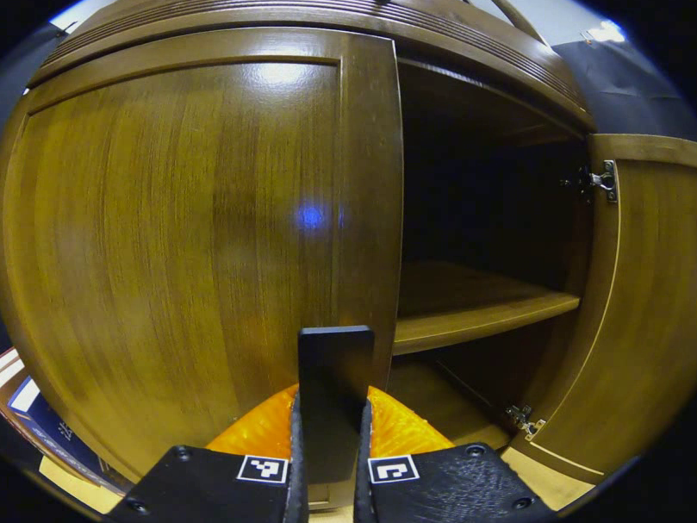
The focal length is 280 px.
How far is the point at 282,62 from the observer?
99mm

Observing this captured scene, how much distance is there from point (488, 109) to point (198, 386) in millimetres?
323

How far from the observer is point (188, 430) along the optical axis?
0.136 metres

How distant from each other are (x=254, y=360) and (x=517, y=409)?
1.322ft

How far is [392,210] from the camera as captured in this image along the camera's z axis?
127mm

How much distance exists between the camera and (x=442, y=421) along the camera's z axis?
0.380 m

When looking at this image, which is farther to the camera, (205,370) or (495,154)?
(495,154)

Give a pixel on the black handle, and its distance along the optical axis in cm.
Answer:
(331,382), 10.8 cm

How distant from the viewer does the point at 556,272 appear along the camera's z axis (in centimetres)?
25.3

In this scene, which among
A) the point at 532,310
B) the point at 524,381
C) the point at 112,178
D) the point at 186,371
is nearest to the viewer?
the point at 112,178

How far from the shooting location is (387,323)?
13.7 centimetres

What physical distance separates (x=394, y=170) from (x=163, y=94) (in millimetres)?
124

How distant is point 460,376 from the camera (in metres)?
0.463

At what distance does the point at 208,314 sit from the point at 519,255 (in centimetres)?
34.4

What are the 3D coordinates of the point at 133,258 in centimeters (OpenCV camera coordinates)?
(-10.3, -0.2, 10.3)

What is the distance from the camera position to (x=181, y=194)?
104 millimetres

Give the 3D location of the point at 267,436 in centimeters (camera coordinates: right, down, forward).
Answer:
(-3.0, 7.5, 8.1)

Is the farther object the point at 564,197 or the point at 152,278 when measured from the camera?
the point at 564,197
